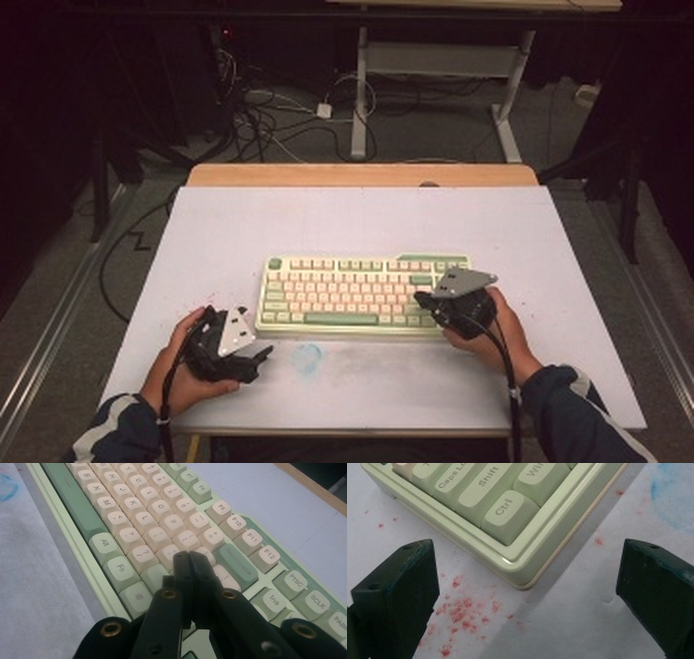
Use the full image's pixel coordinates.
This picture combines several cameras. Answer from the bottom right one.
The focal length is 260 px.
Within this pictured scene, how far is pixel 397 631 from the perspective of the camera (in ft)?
0.245

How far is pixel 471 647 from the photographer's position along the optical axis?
0.522 feet

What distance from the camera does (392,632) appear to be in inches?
2.91

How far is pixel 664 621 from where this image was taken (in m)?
0.086

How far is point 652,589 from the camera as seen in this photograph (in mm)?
92

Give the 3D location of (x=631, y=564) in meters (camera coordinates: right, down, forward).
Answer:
(0.045, 0.001, 0.105)

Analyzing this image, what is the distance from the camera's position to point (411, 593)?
0.279 feet

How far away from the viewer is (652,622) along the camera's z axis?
92 mm

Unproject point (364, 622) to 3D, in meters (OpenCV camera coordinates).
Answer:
(-0.044, 0.018, 0.071)

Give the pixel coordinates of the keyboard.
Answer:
(512,506)

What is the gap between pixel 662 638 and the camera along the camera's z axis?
87 mm

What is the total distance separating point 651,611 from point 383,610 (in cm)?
8.9
